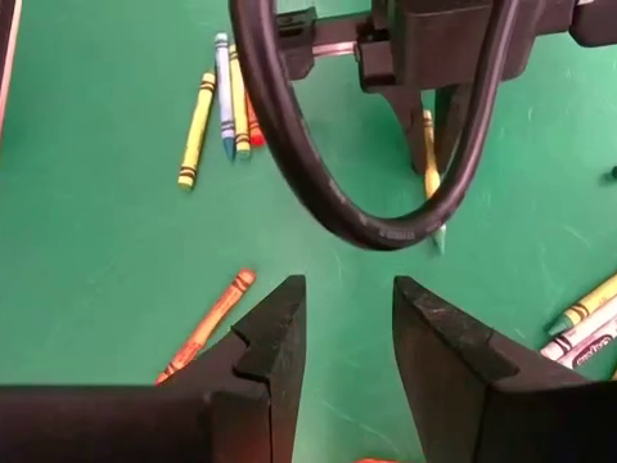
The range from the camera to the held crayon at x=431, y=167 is 10 inches.
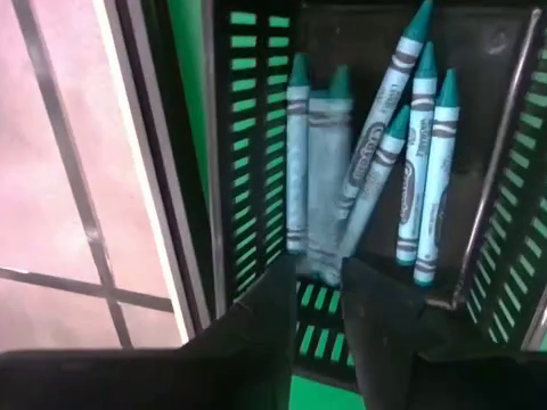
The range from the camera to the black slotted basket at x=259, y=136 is 6 inches.
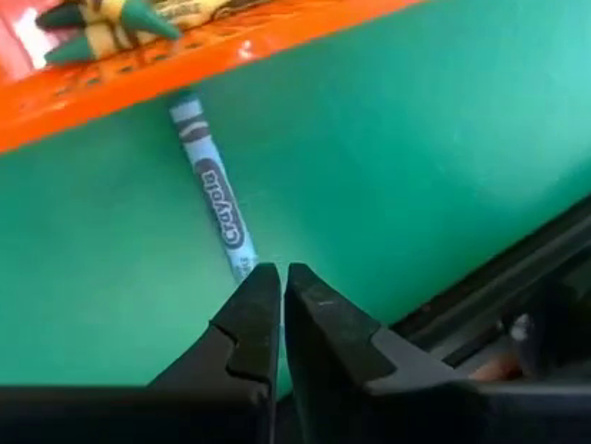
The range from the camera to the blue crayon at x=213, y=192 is 6 inches.
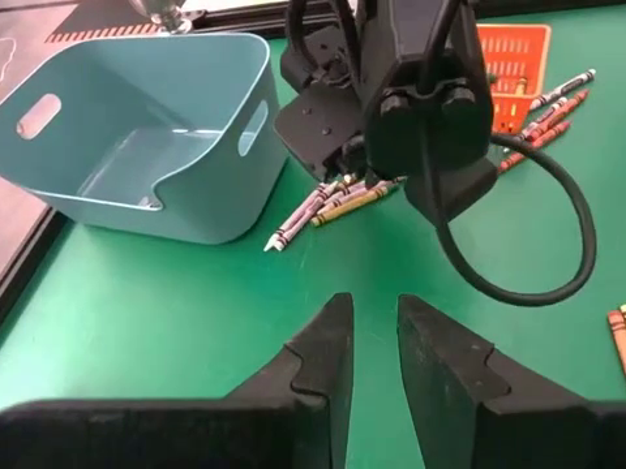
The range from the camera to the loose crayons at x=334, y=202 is 16 inches.
